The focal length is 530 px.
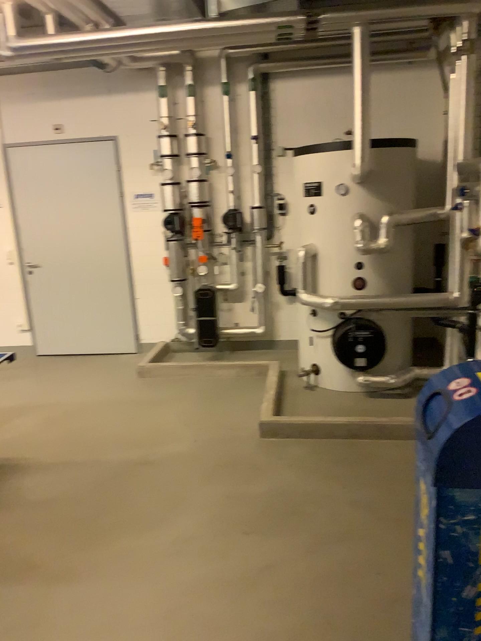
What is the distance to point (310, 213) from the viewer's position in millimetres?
4188

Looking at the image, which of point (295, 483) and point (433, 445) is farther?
point (295, 483)

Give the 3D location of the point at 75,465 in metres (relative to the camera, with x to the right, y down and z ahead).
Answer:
(-1.04, 0.97, 3.38)

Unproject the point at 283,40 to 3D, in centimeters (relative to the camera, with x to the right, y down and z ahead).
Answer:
(31, -193, 376)

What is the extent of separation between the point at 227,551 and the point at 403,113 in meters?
3.45

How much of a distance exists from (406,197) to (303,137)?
91cm

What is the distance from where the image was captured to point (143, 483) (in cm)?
313

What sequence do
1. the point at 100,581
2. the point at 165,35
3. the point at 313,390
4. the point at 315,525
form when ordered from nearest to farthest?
the point at 100,581
the point at 315,525
the point at 165,35
the point at 313,390

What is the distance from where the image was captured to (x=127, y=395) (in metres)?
4.53

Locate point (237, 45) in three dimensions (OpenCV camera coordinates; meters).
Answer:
(-0.01, -1.96, 3.89)

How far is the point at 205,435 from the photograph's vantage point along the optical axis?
3727 mm

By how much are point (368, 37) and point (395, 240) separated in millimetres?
1408

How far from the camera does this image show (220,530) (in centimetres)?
266

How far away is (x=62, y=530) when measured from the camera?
273 cm

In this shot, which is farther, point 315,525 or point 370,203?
point 370,203

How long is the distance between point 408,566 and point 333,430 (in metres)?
1.27

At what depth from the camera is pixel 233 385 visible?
467 cm

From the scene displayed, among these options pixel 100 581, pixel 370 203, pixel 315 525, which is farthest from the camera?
pixel 370 203

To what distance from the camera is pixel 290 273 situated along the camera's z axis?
438cm

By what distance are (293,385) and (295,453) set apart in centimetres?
111

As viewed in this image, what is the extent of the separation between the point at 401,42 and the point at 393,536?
321 centimetres

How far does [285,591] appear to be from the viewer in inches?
88.2

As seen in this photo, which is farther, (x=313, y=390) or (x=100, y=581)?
(x=313, y=390)
